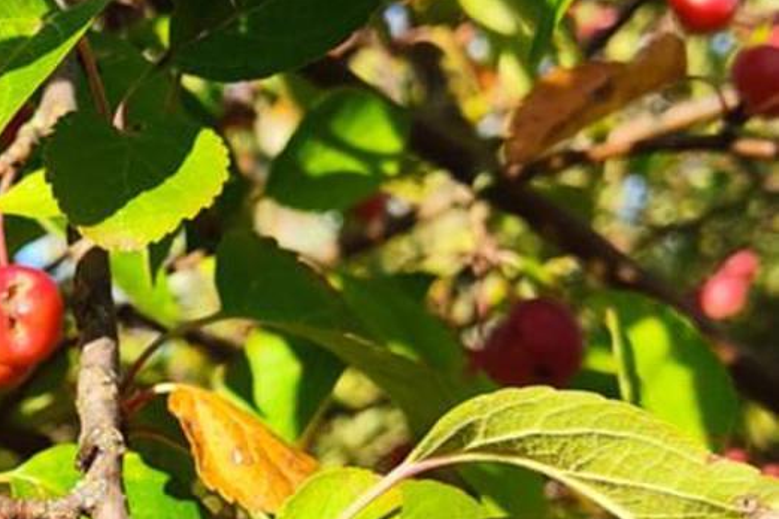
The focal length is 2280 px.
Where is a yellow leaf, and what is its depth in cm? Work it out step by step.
Location: (588, 96)
Edge pixels: (505, 143), (681, 45)
Apparent span = √((681 - 505)² + (143 - 45)²) = 201 px
Actual span ≈ 3.9 cm
Distance = focal length · actual span / apparent span = 2280 · 3.9 / 201 = 44.2 cm
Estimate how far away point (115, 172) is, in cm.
30.8
